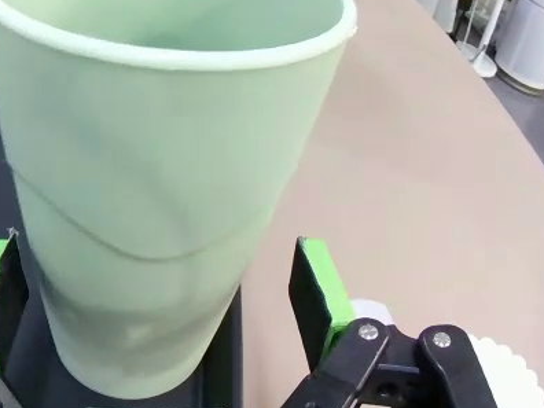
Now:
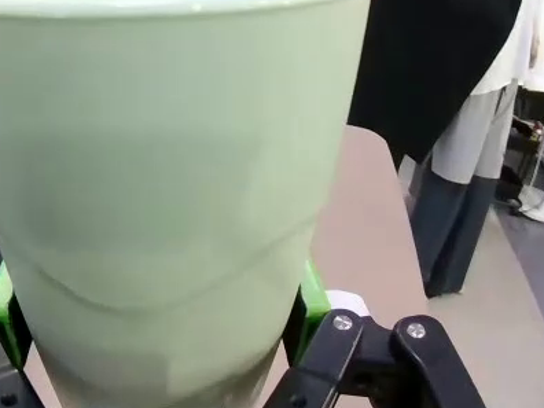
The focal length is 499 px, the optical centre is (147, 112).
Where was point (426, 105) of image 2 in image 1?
out of view
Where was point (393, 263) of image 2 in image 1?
[492, 114]
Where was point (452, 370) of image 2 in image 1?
on the gripper
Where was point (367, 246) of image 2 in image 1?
[464, 98]
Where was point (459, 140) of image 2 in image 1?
out of view
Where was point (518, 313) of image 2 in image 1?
hidden
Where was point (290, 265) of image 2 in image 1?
on the gripper
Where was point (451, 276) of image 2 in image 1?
hidden
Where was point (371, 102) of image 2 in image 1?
out of view
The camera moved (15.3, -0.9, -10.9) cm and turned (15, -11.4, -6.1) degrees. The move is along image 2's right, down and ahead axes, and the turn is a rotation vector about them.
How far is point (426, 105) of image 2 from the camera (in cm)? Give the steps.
In image 1: out of view, so can't triangulate
Depth by eye ≈ 127.1 cm
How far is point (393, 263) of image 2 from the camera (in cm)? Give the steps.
In image 1: (492, 114)
Lens distortion: too large to triangulate
Depth by eye ≈ 40.6 cm
